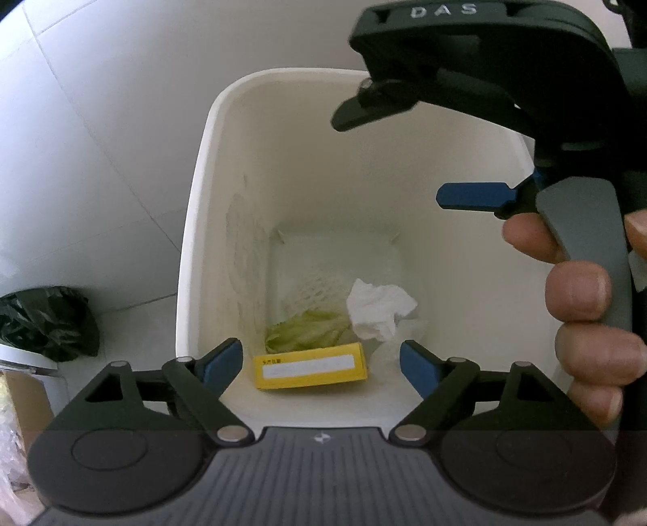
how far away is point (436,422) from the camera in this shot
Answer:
It's 6.2 cm away.
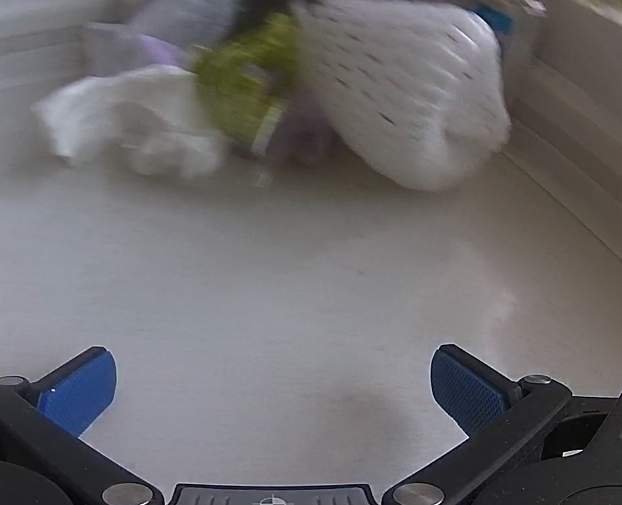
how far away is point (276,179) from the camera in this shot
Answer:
It's 23.9 cm away.
